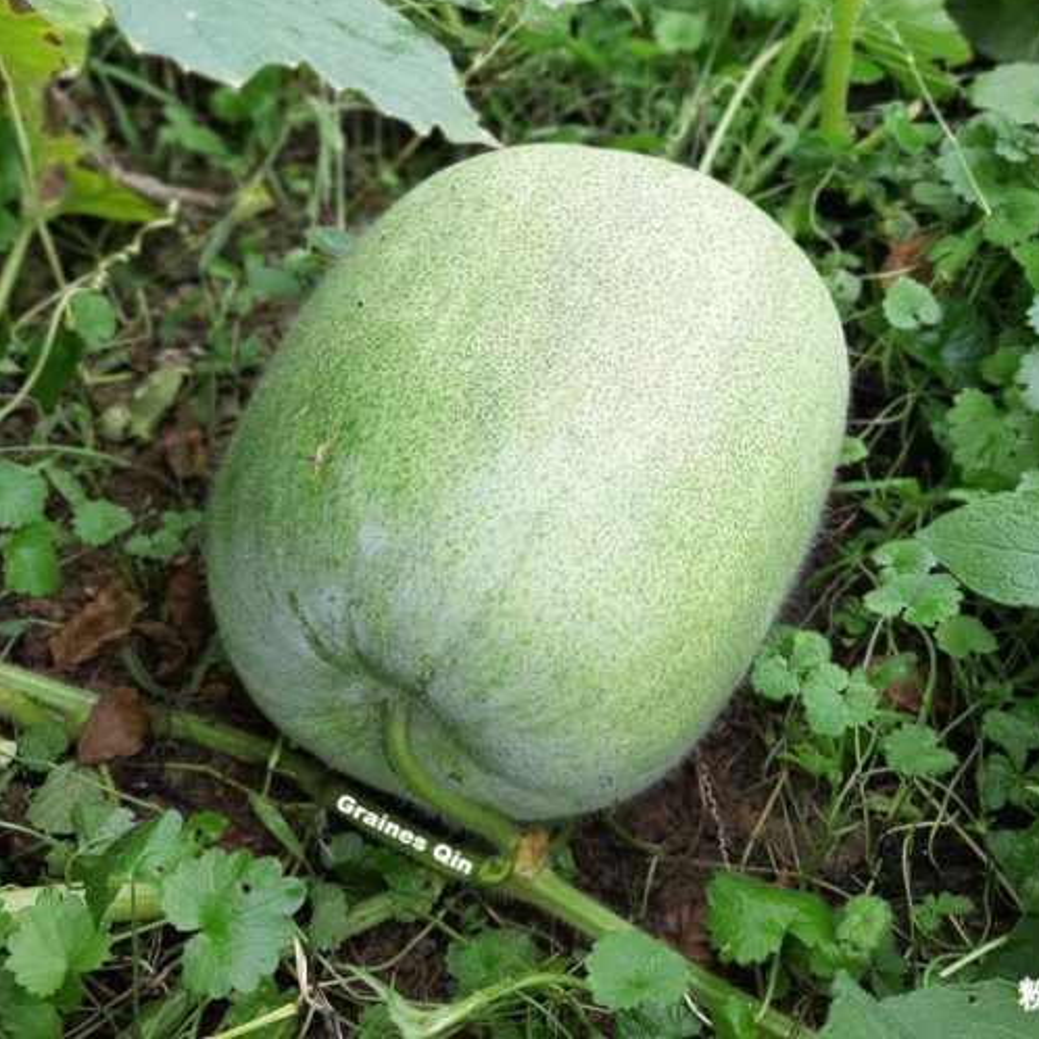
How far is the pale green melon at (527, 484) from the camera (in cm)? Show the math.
Opposite edges: (527, 145), (527, 823)
Physical span ≈ 25.2 cm
Apparent span = 823 − 145 = 678 px
Focal length ≈ 2020 px
Distance = focal length × physical span ÷ apparent span = 2020 × 25.2 ÷ 678 = 75.1 cm
